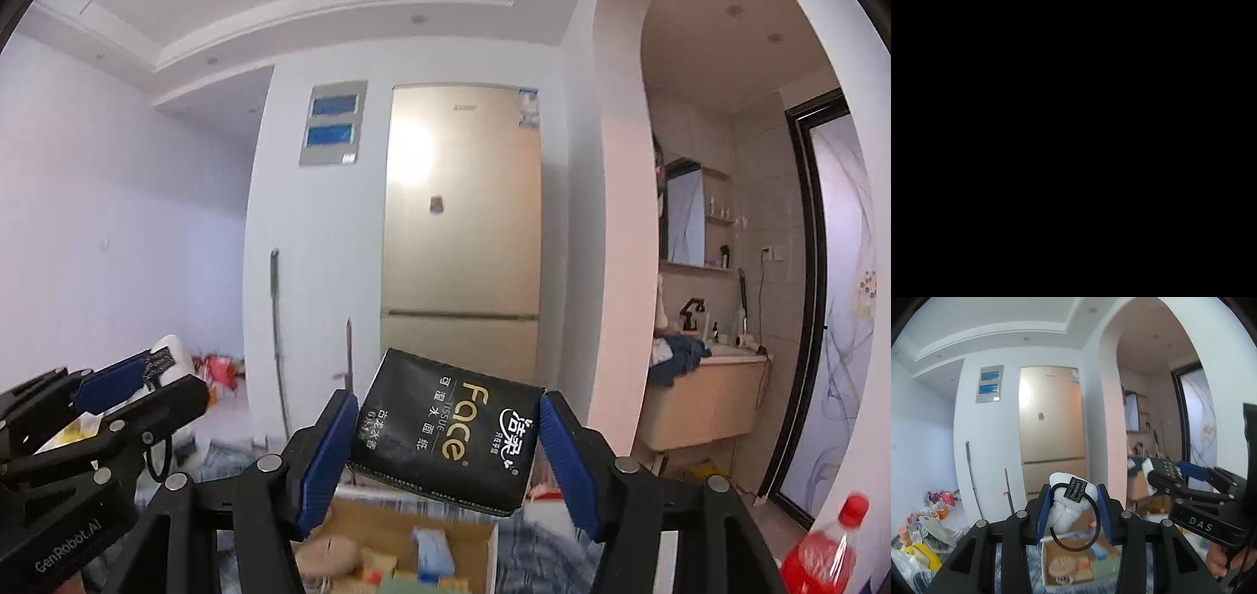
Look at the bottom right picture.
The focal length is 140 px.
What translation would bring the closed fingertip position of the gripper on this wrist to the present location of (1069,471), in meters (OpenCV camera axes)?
(-0.041, 0.129, 1.002)

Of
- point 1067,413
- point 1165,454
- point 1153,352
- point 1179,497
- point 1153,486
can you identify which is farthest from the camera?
point 1165,454

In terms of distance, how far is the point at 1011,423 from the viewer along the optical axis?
145.6 cm

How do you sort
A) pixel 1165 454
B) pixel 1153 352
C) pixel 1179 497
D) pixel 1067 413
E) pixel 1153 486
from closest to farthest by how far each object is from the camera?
pixel 1179 497 < pixel 1153 486 < pixel 1067 413 < pixel 1153 352 < pixel 1165 454

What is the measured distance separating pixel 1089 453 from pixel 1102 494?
1619 millimetres

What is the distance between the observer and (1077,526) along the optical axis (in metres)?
1.172

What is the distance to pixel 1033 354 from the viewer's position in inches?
58.20

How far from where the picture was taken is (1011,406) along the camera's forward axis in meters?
1.443

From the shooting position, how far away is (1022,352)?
1.430 m

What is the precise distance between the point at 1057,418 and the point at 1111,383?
2.362 ft

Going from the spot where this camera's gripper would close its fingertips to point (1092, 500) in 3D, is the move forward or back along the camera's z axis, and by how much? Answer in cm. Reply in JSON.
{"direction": "back", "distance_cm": 2.3}

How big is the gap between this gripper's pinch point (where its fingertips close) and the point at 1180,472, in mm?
159

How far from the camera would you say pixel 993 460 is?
1.407 meters

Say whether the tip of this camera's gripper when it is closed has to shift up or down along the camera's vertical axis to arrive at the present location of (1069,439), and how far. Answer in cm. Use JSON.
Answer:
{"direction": "up", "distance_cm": 13.1}

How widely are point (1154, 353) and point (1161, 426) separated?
1129 millimetres

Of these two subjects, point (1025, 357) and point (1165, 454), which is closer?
point (1025, 357)

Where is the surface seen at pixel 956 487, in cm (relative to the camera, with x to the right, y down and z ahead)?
(-284.6, 87.5, 244.6)

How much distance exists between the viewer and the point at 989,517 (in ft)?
4.556

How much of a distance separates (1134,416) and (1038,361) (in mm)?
1592

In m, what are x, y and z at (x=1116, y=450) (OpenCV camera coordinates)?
(0.424, -0.008, 1.349)

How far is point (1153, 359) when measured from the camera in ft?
5.057

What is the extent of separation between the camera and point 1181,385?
144.5 cm

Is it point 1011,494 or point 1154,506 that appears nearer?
point 1011,494

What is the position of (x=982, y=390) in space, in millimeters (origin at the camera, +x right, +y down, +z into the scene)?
(-1096, -738, 1319)

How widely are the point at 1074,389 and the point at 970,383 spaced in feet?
4.393

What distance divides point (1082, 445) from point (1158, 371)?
193.3 cm

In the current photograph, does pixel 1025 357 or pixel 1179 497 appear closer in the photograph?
pixel 1179 497
